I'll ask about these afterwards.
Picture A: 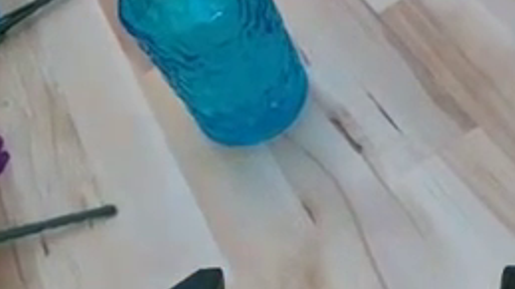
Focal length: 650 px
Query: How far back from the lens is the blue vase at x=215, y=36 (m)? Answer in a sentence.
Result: The depth of the blue vase at x=215, y=36 is 0.278m.
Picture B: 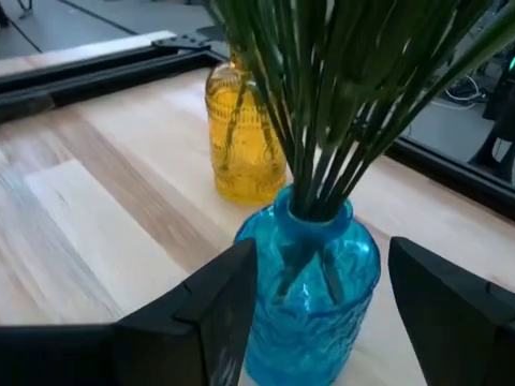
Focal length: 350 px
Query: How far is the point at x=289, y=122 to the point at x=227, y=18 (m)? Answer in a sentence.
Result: The distance separating the point at x=289, y=122 and the point at x=227, y=18 is roughly 0.031m.
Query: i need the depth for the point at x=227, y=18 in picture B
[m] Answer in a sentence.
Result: The point at x=227, y=18 in picture B sits 0.086m from the camera.
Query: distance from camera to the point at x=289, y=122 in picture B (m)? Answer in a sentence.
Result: The point at x=289, y=122 in picture B sits 0.099m from the camera.
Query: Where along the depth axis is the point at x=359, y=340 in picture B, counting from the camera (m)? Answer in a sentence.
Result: The depth of the point at x=359, y=340 in picture B is 0.199m.
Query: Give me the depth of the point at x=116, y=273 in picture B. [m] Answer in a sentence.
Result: Relative to the camera, the point at x=116, y=273 in picture B sits at a depth of 0.235m.
